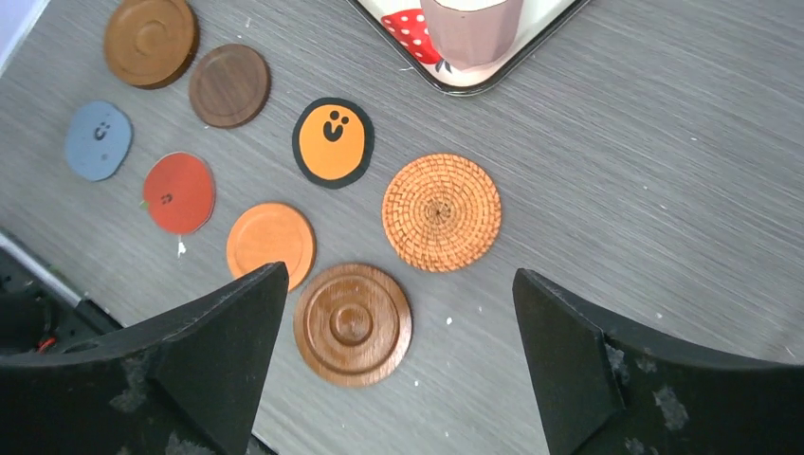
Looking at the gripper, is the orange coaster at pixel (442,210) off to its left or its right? right
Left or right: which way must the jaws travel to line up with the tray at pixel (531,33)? right
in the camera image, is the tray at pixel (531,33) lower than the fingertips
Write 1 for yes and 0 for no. 0
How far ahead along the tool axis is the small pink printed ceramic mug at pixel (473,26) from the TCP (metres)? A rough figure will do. 0.21 m
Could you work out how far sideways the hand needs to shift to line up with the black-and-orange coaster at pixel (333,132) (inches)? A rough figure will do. left: 3 in
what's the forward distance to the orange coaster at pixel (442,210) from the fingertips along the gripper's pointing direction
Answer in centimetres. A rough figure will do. 17 cm
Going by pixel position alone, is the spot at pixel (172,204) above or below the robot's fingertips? above
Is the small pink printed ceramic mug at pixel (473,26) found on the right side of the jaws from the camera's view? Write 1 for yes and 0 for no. 1
